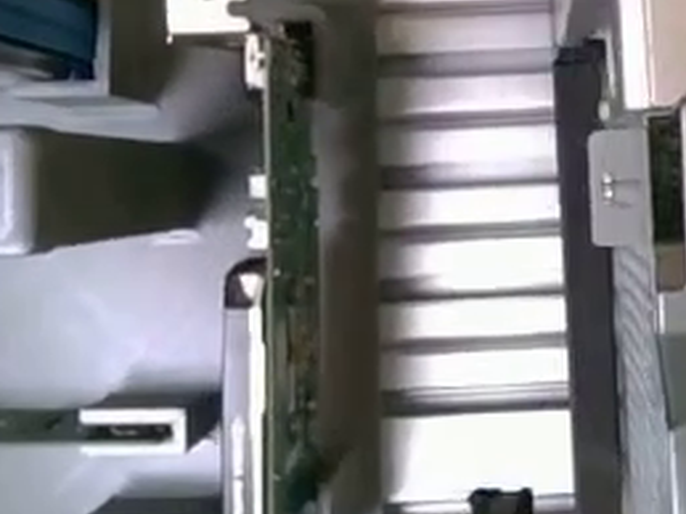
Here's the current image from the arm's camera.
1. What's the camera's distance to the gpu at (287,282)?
12.4 in
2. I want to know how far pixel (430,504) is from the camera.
15.1 in
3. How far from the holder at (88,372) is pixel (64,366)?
0.3 in
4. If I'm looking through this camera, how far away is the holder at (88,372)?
15.5 in
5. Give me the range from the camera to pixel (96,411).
14.5 in
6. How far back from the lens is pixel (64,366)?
15.5 in
